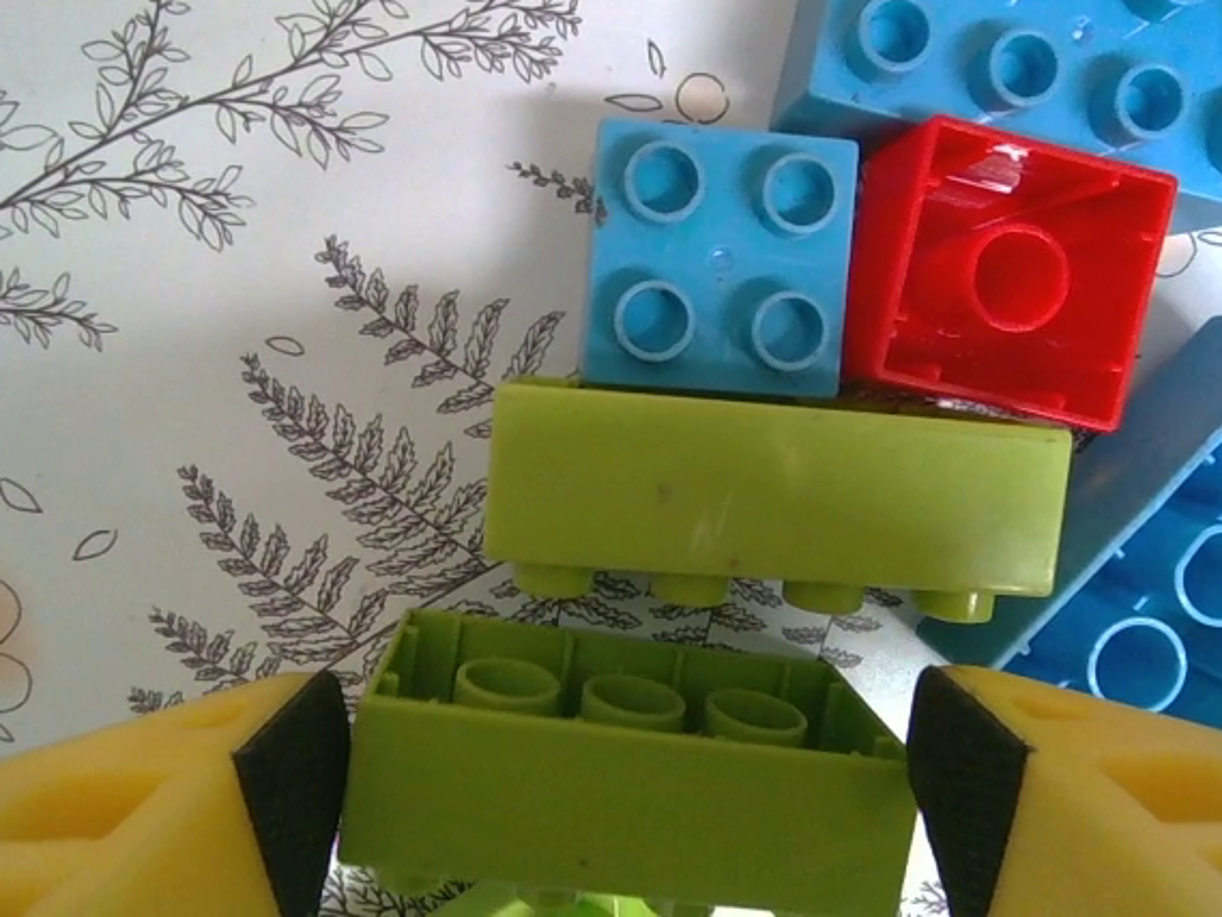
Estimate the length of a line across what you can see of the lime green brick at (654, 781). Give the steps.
Actual size ≈ 6.1 cm
Edges: (354, 742), (914, 815)
Size in pixels = sqrt((914 - 354)^2 + (815 - 742)^2) = 565 px
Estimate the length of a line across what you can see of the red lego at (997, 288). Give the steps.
Actual size ≈ 3.1 cm
Edges: (974, 400), (1028, 139)
Size in pixels = sqrt((1028 - 974)^2 + (400 - 139)^2) = 267 px
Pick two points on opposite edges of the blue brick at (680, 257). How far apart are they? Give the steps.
Actual size ≈ 3.1 cm
Edges: (590, 250), (847, 272)
Size in pixels = sqrt((847 - 590)^2 + (272 - 250)^2) = 258 px
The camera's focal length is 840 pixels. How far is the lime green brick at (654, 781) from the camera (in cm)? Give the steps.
Depth = focal length * actual size / size in pixels = 840 * 6.1 / 565 = 9.1 cm
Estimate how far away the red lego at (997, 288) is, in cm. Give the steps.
Depth = focal length * actual size / size in pixels = 840 * 3.1 / 267 = 9.8 cm
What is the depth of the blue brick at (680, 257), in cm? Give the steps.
Depth = focal length * actual size / size in pixels = 840 * 3.1 / 258 = 10.1 cm
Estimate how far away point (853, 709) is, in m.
0.104
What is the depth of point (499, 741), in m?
0.088
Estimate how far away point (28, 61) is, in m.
0.112
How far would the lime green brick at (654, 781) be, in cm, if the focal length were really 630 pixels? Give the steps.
Depth = focal length * actual size / size in pixels = 630 * 6.1 / 565 = 6.8 cm
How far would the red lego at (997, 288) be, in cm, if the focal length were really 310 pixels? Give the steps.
Depth = focal length * actual size / size in pixels = 310 * 3.1 / 267 = 3.6 cm
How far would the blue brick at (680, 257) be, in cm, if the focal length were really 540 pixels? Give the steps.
Depth = focal length * actual size / size in pixels = 540 * 3.1 / 258 = 6.5 cm
